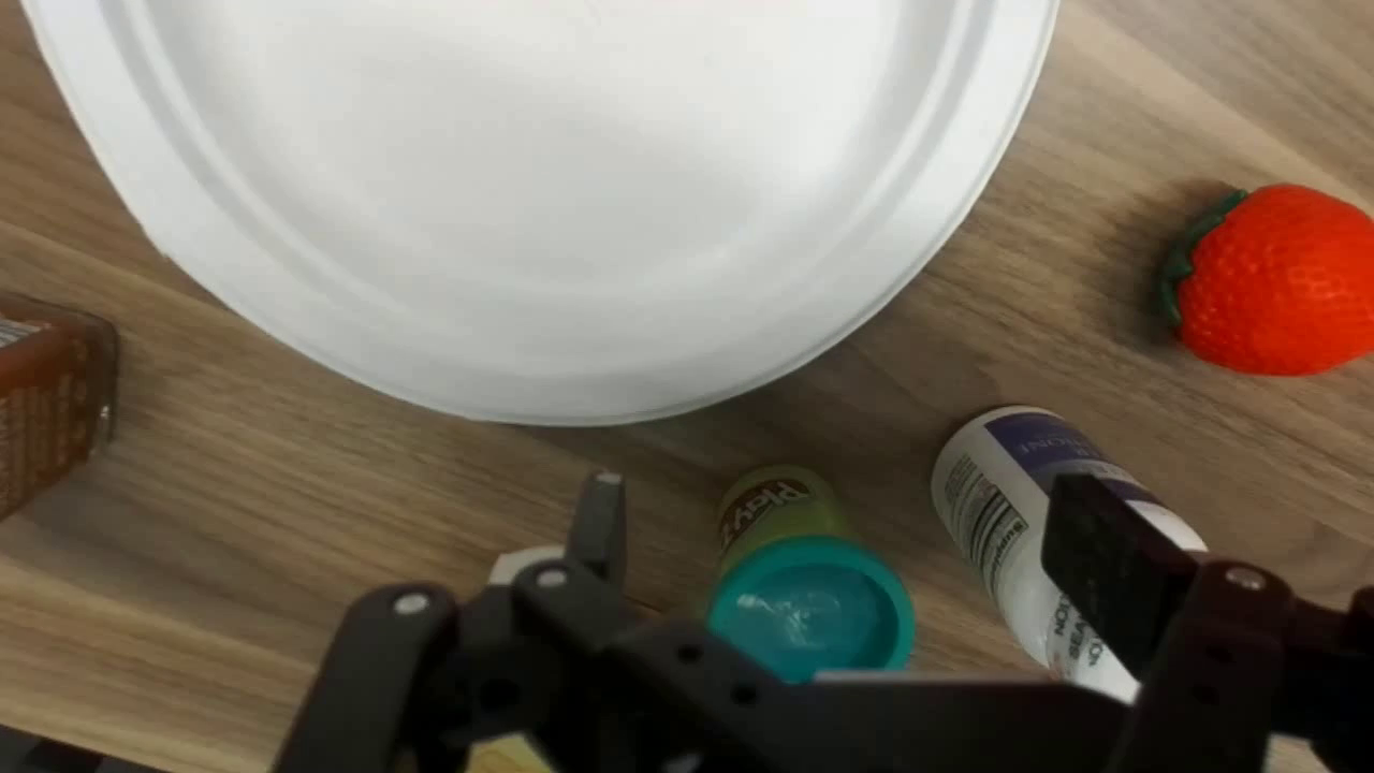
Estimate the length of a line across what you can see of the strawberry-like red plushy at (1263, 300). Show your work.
Real size ≈ 4.5 cm
Edge pixels: (1263, 187), (1263, 375)
Size in the image = 375 - 187 = 188 px
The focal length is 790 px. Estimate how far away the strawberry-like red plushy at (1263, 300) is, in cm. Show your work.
Distance = focal length * real size / size in the image = 790 * 4.5 / 188 = 18.9 cm
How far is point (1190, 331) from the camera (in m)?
0.194
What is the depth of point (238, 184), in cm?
18.4
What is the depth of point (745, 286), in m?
0.201
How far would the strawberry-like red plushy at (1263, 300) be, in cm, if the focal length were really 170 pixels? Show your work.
Distance = focal length * real size / size in the image = 170 * 4.5 / 188 = 4.1 cm
